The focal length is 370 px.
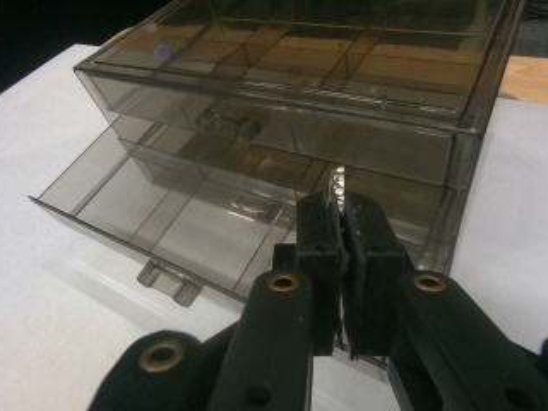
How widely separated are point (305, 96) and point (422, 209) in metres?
0.074

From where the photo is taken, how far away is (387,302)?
0.077 metres

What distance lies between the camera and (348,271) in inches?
3.29

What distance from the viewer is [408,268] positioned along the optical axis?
0.076 m

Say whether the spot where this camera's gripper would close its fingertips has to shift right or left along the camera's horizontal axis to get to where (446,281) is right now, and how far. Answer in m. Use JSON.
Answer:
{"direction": "right", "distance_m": 0.017}

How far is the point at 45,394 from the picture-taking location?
0.709ft

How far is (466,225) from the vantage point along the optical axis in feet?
0.719

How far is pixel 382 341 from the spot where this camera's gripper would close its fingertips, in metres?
0.040

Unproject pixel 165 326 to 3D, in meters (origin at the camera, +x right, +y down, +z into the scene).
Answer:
(-0.064, 0.072, 0.226)

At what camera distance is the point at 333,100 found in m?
0.156

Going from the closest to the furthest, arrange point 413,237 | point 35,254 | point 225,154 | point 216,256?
point 413,237
point 225,154
point 216,256
point 35,254

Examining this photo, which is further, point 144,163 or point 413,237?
point 144,163

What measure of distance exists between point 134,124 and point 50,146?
19.7 centimetres

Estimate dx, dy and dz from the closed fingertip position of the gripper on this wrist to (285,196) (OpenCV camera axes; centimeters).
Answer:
(-0.9, -1.2, 10.3)

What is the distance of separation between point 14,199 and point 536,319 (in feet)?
1.319

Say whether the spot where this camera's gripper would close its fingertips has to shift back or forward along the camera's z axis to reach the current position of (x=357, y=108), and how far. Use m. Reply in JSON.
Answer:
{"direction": "forward", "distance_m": 0.037}

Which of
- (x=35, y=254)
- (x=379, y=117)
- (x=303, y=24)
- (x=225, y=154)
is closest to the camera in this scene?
(x=379, y=117)

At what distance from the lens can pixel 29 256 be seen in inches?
11.47

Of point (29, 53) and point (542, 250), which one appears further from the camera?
point (29, 53)

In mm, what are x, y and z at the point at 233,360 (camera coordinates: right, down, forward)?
(-6, 22, 54)

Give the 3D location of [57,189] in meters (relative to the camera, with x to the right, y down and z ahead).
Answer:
(-0.133, -0.010, 0.237)

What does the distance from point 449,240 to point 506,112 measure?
0.535 ft

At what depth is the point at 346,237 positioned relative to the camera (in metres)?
0.090

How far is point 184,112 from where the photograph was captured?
0.208 metres

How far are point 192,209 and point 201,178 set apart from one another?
0.042m

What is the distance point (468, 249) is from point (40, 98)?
19.51 inches

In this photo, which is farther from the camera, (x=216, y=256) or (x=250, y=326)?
(x=216, y=256)
